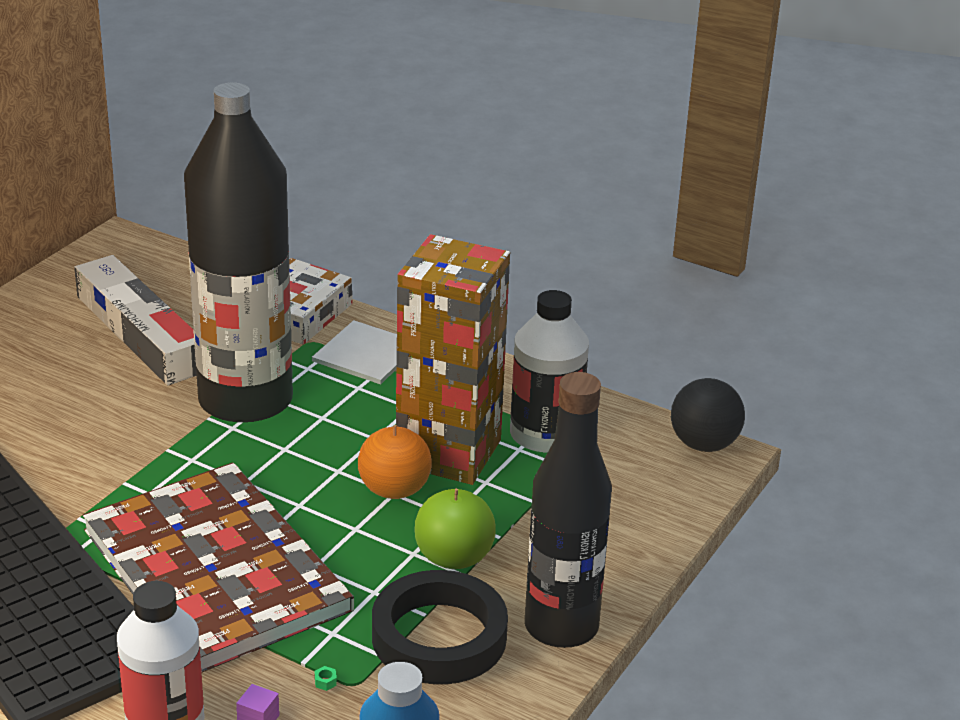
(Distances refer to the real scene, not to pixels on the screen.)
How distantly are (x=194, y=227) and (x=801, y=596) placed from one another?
1.517 m

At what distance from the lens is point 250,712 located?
52.46 inches

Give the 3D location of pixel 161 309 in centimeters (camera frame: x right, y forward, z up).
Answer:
(-30.7, 175.2, 4.9)

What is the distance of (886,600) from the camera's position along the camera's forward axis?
2799mm

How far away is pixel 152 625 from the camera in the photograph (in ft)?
4.195

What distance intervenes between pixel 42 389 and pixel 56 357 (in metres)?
0.054

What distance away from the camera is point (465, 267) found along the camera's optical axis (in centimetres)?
151.5

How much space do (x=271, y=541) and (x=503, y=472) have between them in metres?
0.230

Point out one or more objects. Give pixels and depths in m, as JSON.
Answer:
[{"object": "box", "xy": [138, 318], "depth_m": 1.737}]

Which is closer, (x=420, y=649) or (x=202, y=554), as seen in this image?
(x=420, y=649)

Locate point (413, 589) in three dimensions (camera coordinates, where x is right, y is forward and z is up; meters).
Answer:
(-0.053, 1.443, -0.182)

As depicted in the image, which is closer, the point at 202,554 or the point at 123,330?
the point at 202,554

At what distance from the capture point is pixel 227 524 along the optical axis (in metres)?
1.511

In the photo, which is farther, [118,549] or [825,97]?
[825,97]

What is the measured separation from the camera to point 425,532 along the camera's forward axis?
1470 millimetres

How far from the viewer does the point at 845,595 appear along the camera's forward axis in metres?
2.805

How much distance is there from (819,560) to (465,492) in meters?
1.504

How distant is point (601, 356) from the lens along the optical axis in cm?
334.0
